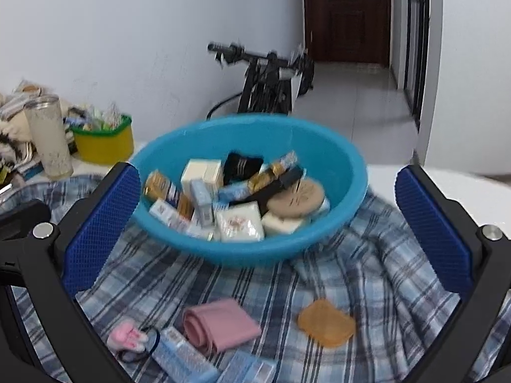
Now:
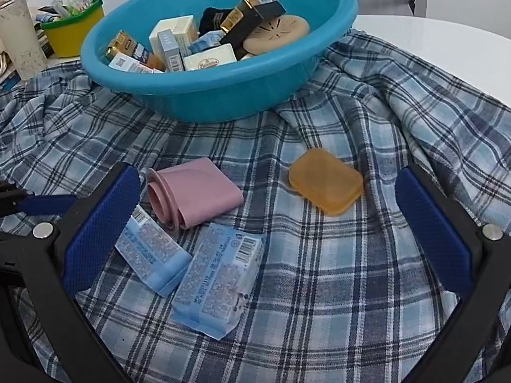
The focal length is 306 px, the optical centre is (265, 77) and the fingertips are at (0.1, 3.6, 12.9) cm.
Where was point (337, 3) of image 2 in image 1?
[351, 179]
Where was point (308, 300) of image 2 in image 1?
out of view
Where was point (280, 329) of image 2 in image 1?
out of view
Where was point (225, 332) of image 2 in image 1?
out of view
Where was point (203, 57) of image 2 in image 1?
[232, 213]
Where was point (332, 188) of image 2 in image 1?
[331, 329]
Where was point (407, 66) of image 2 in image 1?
[401, 230]
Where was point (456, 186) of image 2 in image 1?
[425, 332]
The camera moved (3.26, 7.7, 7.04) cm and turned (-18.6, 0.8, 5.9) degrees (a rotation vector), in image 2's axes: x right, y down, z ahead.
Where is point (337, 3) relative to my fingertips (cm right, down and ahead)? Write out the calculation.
Same point in image 1: (351, 179)
Lens distortion: too large to triangulate
Depth by eye ≈ 34.4 cm
Right of the camera ≈ 8.4 cm
Down from the camera ≈ -8.7 cm
Offset = (right, down, depth) - fingertips = (8.4, -8.7, 34.4) - (0.1, 3.6, 12.9) = (8.3, -12.3, 21.5) cm
Between the fingers? no
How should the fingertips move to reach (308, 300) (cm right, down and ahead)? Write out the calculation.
Same point in image 1: out of view, so can't triangulate
Depth by eye ≈ 16.5 cm
Right of the camera ≈ 2.9 cm
Down from the camera ≈ 15.1 cm
Offset = (right, down, depth) - fingertips = (2.9, 15.1, 16.5) - (0.1, 3.6, 12.9) = (2.8, 11.5, 3.6) cm
Between the fingers? no
